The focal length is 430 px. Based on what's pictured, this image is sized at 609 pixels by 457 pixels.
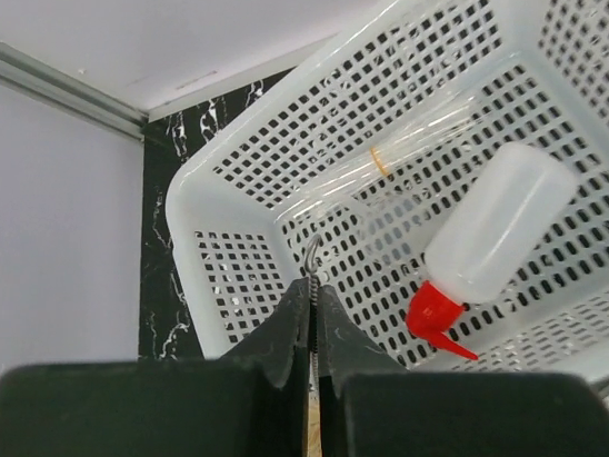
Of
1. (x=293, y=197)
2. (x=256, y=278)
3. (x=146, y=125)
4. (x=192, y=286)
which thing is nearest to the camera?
(x=192, y=286)

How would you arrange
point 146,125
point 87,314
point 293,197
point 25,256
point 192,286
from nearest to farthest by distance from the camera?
point 192,286
point 293,197
point 25,256
point 87,314
point 146,125

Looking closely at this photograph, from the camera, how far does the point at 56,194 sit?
1.616 ft

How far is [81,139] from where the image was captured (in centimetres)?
53.1

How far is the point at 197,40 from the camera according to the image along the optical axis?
0.462 metres

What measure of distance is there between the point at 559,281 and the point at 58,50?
52.4cm

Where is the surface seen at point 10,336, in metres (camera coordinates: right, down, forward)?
(-0.285, 0.105, 0.428)

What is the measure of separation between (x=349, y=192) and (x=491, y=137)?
127mm

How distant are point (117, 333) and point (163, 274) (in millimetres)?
92

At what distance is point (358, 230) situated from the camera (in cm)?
38.5

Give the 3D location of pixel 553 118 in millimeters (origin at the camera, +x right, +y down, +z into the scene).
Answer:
(190, -84, 321)

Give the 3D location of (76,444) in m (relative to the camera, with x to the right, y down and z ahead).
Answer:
(-0.016, 0.015, 0.030)

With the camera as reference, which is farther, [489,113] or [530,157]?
[489,113]

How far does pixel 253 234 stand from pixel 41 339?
252 mm

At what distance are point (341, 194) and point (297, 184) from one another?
43mm

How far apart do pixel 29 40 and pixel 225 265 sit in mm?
320

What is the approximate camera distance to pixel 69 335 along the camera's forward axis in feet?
1.566

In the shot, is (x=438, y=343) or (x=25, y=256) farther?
(x=25, y=256)

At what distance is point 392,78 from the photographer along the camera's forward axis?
1.120ft

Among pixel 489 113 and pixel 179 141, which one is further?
pixel 179 141

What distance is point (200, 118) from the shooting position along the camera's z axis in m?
0.522

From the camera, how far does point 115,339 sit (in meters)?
0.512

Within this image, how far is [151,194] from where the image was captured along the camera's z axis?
53.9 cm
